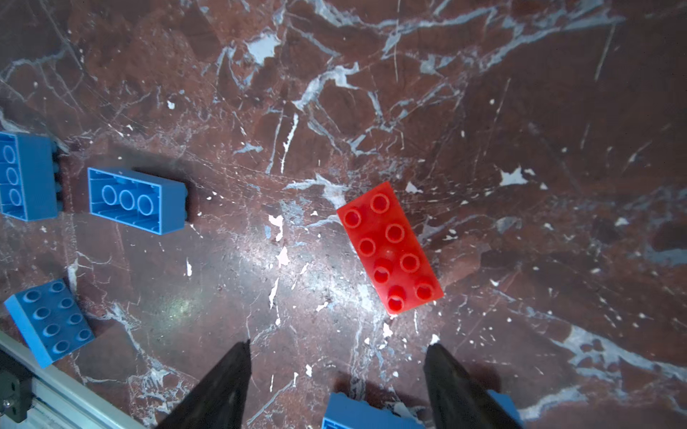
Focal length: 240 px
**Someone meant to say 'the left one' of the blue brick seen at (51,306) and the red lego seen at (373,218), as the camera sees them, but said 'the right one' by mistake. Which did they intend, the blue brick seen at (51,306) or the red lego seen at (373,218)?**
The blue brick

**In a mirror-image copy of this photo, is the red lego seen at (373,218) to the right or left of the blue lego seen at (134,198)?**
Left

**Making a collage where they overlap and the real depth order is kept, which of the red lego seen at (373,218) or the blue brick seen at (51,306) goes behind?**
The blue brick

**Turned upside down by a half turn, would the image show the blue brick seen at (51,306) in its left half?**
No

